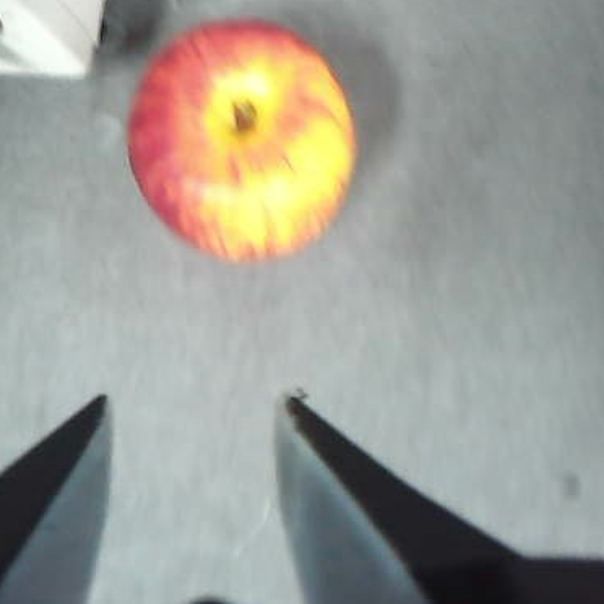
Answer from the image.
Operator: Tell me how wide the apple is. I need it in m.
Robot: around 0.070 m
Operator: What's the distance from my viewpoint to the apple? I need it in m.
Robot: around 0.224 m
